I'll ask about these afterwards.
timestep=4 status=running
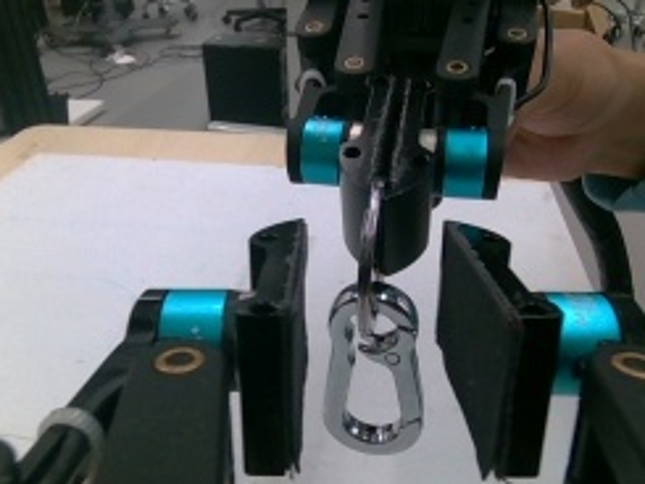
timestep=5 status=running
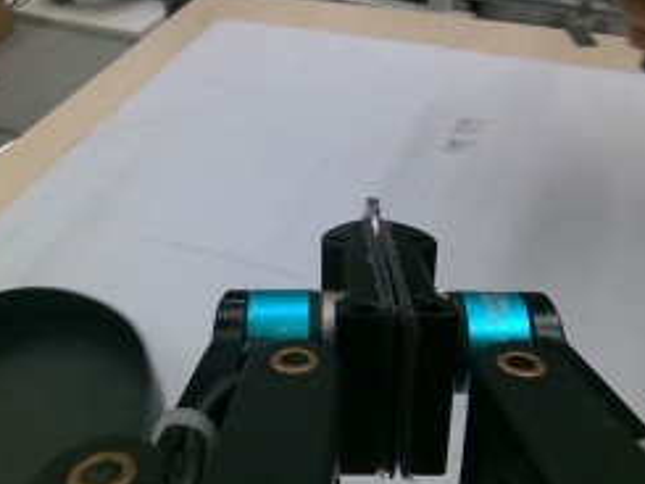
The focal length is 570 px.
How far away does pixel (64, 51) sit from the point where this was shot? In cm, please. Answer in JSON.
{"estimate_cm": 200.6}
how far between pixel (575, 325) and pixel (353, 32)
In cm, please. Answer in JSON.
{"estimate_cm": 42.0}
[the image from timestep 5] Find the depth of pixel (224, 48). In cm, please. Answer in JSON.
{"estimate_cm": 57.6}
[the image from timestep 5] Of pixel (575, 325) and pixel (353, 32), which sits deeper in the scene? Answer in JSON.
{"estimate": "pixel (353, 32)"}
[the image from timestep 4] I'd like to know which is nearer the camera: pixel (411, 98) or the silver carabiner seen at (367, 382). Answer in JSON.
{"estimate": "pixel (411, 98)"}
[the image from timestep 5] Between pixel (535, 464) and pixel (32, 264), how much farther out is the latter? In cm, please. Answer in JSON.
{"estimate_cm": 31.3}
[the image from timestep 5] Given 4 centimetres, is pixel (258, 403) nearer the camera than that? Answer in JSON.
{"estimate": false}
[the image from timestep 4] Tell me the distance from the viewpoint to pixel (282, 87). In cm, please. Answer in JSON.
{"estimate_cm": 208.6}
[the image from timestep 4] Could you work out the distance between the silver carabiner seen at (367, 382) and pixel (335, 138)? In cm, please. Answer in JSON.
{"estimate_cm": 21.7}
